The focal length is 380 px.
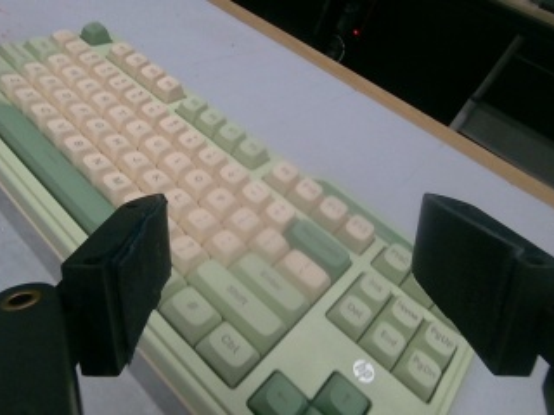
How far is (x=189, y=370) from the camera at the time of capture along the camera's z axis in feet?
0.497

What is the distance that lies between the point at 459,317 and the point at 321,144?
27.3 cm

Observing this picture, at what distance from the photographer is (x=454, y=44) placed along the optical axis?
1506 mm

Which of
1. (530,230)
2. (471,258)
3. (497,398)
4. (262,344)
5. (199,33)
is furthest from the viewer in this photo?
(199,33)

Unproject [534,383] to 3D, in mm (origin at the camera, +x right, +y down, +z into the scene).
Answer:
(152, 104, 227)

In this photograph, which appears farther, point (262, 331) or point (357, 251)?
point (357, 251)

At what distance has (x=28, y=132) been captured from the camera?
21.0cm

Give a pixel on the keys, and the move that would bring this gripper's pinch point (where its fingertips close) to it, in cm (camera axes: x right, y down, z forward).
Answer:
(156,173), offset (-7.3, -2.6, 9.9)

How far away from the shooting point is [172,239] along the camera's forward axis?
184 mm

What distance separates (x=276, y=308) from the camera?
0.175 m

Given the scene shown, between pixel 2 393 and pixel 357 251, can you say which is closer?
pixel 2 393

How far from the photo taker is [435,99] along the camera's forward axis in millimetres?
1623

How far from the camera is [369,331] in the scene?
0.182 metres

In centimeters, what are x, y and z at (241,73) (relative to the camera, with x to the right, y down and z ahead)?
(-3.8, -14.4, 40.3)

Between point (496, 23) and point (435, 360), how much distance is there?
152.0 cm

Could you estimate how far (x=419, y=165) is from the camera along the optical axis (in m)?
0.371

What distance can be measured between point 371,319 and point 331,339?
2.3cm

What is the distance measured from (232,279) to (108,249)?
0.368ft
